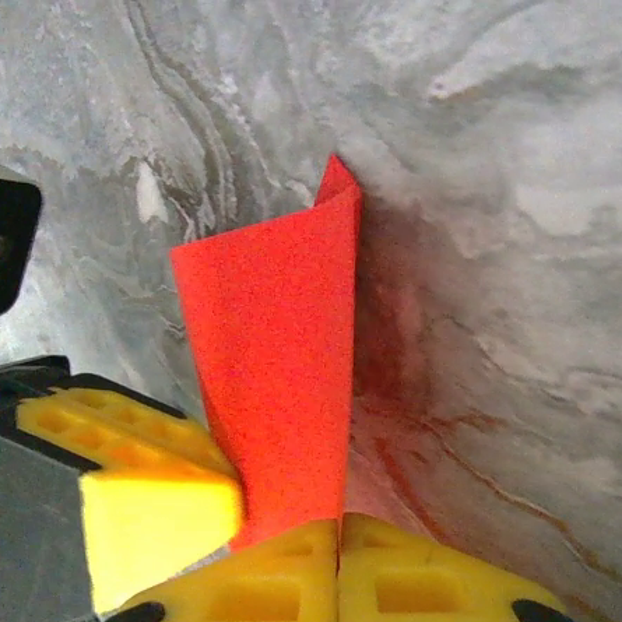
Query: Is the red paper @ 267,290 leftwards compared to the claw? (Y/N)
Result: Y
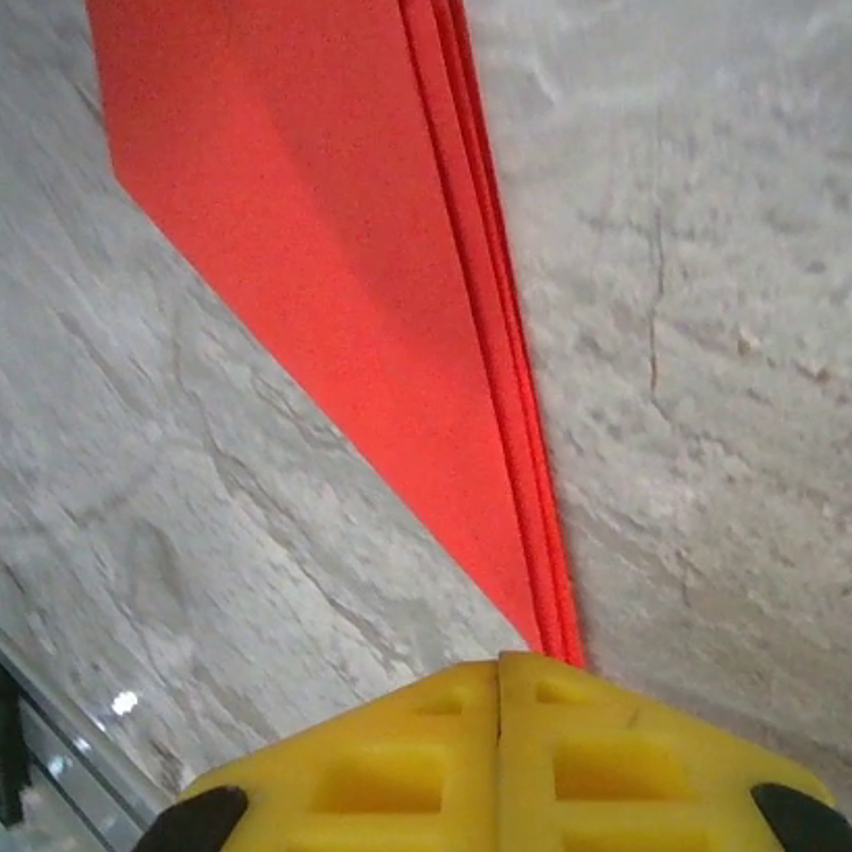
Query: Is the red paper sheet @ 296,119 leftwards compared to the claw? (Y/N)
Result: Y
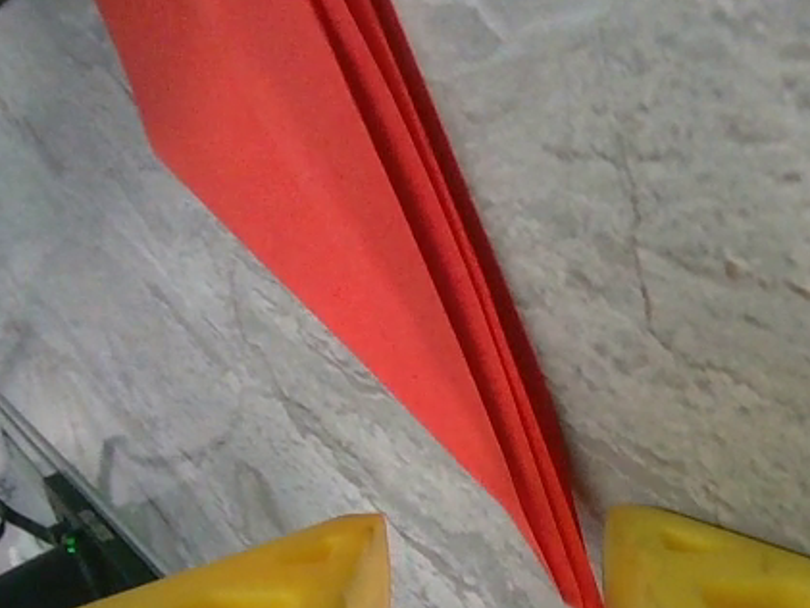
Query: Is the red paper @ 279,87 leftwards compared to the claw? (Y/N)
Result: Y
